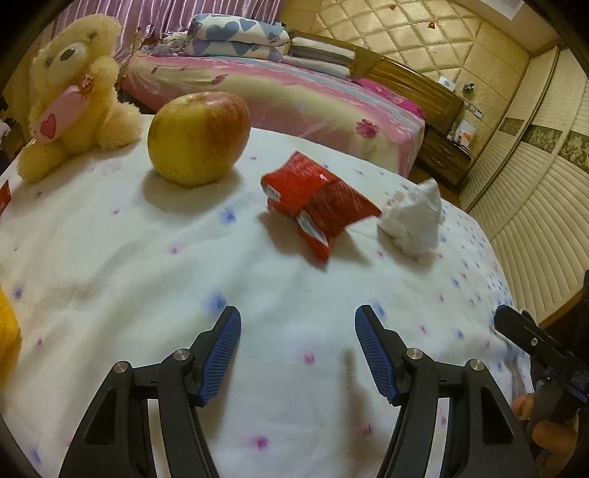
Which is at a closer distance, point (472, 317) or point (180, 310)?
point (180, 310)

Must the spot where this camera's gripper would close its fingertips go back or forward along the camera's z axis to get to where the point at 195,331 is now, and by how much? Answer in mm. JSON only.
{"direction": "back", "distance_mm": 21}

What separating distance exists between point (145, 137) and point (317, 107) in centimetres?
46.8

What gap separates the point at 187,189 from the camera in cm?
17.6

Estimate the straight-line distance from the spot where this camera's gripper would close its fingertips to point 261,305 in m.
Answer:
0.019

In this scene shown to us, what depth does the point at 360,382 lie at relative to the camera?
0.375 feet

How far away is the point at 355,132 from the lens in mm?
502

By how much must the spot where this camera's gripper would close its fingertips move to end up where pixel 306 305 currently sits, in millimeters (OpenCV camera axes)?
(8, -3, 8)

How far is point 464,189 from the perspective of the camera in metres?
1.768

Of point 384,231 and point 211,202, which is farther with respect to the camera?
point 384,231

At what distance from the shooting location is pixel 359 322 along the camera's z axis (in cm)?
11.2

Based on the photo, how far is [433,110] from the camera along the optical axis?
1604mm

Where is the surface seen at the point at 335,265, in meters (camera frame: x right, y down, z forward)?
(0.031, 0.009, 0.166)

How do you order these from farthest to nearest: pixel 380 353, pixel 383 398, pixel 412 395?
pixel 383 398 > pixel 380 353 > pixel 412 395

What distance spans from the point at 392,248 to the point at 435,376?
15.5cm

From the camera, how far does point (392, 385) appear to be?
6.4 cm

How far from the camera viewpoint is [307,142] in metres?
0.297

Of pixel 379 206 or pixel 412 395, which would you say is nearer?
pixel 412 395

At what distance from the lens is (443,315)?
165 mm

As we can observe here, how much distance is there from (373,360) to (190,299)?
0.329 ft

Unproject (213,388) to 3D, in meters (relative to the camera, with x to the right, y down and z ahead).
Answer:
(-0.029, 0.049, 0.070)

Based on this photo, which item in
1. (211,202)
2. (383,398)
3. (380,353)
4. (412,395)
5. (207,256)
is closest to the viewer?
(412,395)

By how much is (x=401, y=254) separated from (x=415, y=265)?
0.058 ft

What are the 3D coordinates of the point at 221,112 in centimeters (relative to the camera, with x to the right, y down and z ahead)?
(-5.5, -10.7, 14.5)

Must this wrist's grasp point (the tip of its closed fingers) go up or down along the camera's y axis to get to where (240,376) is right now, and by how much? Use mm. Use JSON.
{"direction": "down", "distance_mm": 27}

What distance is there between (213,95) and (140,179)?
0.100 m

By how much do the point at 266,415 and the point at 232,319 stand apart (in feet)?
0.171
